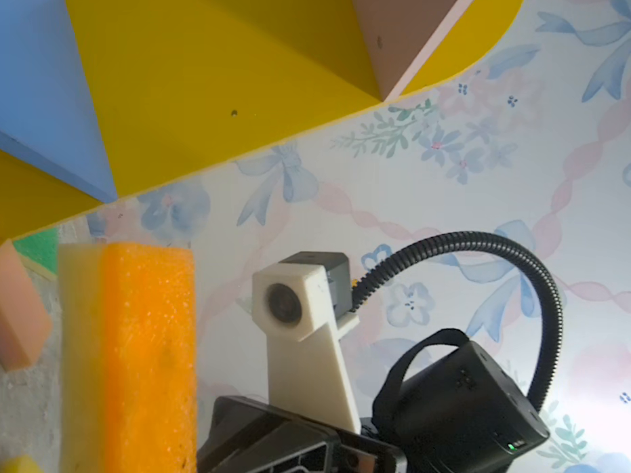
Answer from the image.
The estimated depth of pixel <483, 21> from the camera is 0.457 m.
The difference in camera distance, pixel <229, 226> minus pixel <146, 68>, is 0.395 m.
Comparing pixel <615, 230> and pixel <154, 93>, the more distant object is pixel <615, 230>.
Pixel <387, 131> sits 0.862 m from the camera.
